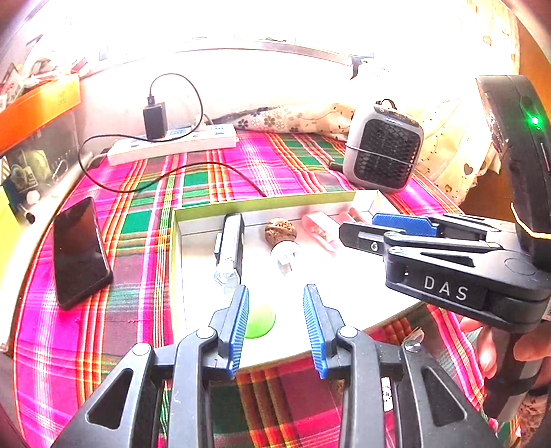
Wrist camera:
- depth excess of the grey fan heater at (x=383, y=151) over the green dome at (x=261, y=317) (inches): 6
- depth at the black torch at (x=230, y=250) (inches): 7
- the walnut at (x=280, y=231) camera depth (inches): 8
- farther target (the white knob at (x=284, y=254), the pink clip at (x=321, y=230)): pink clip
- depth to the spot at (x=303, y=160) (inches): 15
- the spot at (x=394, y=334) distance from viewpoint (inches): 6
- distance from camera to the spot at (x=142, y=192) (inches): 10
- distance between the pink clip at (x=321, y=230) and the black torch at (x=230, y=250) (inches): 4
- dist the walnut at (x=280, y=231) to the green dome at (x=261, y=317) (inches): 4
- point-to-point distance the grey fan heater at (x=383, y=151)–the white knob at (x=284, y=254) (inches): 9
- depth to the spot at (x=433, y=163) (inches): 24
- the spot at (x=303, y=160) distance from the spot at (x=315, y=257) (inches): 9
